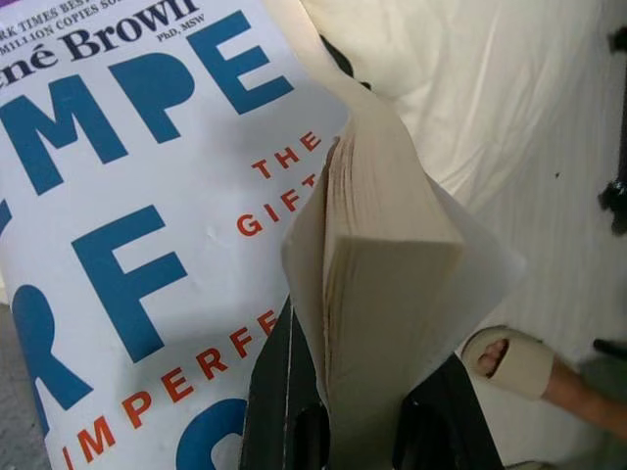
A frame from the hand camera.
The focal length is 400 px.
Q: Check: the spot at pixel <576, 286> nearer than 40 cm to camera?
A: No.
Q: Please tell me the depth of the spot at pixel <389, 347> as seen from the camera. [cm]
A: 6.1 cm.
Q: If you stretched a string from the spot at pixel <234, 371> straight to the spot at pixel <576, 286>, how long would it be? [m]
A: 0.937 m.
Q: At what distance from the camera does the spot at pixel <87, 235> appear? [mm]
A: 115 mm.
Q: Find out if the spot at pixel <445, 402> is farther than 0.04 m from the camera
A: Yes.
